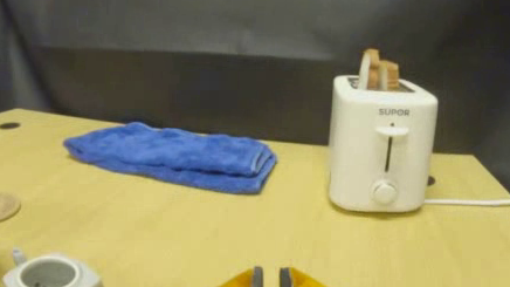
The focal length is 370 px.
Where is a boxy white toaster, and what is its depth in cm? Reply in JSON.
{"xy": [379, 147], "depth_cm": 40.8}
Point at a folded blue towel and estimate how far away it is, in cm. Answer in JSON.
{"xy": [170, 157], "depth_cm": 54.9}
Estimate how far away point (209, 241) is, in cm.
36.3
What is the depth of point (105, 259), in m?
0.304
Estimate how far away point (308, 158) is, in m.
0.643
